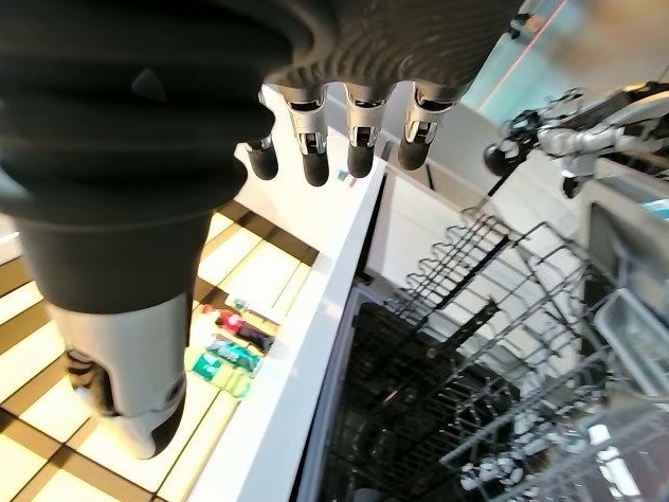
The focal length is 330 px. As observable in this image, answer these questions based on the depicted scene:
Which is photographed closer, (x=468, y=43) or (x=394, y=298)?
(x=468, y=43)

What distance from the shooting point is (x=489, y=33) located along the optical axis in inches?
3.19

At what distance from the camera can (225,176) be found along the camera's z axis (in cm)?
6.3

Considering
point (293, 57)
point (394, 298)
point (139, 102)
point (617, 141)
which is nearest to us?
point (139, 102)

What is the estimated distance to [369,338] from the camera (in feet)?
2.172

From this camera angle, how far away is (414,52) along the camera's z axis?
8.2cm

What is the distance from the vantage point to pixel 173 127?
0.169ft

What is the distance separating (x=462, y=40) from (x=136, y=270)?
0.279ft

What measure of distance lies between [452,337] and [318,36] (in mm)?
668

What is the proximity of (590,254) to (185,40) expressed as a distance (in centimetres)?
61.3

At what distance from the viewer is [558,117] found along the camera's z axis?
1306 millimetres

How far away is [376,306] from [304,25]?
64.4 cm

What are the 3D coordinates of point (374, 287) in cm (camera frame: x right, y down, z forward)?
(8.4, 7.8, 71.1)

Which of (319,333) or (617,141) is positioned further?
(617,141)

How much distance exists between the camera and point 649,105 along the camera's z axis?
44.90 inches

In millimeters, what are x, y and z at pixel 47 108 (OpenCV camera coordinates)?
(-38, -19, 43)

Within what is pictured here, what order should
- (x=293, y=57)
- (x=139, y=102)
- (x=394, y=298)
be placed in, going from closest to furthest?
1. (x=139, y=102)
2. (x=293, y=57)
3. (x=394, y=298)

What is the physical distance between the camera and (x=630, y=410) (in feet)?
1.050

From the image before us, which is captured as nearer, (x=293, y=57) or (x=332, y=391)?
(x=293, y=57)

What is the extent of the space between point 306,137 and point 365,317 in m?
0.543

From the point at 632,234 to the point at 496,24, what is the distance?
0.484 m

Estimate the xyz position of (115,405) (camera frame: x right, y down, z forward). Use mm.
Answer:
(-45, 32, 65)

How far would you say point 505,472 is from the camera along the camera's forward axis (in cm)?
40.7
